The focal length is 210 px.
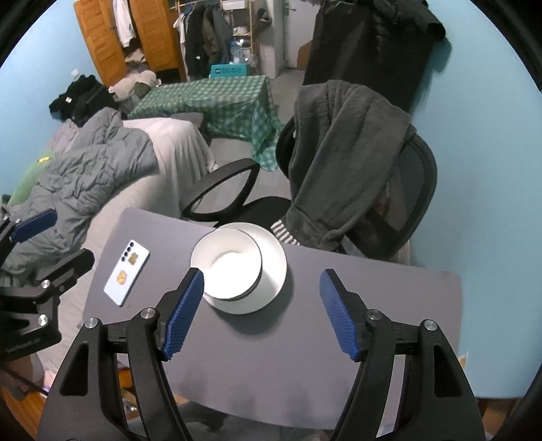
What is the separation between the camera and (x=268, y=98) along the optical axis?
56.77 inches

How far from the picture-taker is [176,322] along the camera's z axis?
7.4cm

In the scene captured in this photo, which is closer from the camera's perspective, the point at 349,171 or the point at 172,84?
the point at 349,171

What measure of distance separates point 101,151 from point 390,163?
114.9 centimetres

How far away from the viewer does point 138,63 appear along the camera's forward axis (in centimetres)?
156.6

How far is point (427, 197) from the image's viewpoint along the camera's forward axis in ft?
1.040

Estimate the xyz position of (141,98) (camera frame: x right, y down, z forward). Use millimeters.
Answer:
(-1105, -1100, 1442)

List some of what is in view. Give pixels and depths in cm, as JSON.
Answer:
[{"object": "grey hoodie", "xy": [346, 163], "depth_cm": 45.4}, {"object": "white plate", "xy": [274, 271], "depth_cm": 35.9}, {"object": "phone", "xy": [127, 271], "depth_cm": 39.9}, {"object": "grey table", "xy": [395, 288], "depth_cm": 36.2}]

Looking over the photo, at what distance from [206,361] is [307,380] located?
19.4 centimetres

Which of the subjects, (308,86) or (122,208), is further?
(122,208)

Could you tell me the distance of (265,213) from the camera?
70.9cm

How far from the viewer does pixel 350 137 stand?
16.17 inches

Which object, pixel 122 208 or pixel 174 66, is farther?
pixel 174 66

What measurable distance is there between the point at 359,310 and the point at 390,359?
0.029 meters

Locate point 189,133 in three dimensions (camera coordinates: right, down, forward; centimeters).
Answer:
(-42.3, -49.4, 109.3)

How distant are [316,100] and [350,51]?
47.0 centimetres

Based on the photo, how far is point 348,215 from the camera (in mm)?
524

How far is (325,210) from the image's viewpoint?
577 millimetres
